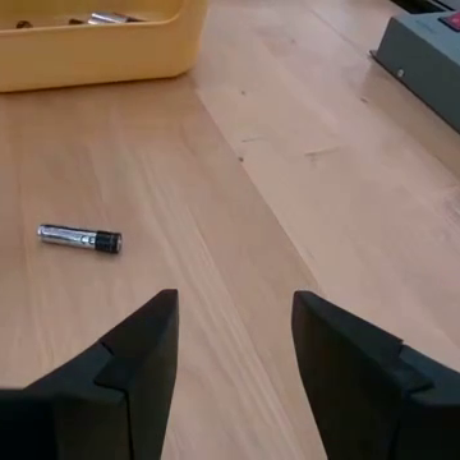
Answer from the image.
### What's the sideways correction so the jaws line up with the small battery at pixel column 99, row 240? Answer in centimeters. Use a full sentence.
Measured sideways from the fingers, the position of the small battery at pixel column 99, row 240 is 6.3cm left.

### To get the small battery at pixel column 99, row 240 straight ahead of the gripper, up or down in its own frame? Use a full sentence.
To aim directly at the small battery at pixel column 99, row 240, the end effector must shift, in its own frame, down.

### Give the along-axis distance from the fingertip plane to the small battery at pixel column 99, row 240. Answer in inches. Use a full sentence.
The approach-axis offset between the TCP and the small battery at pixel column 99, row 240 is 4.1in.

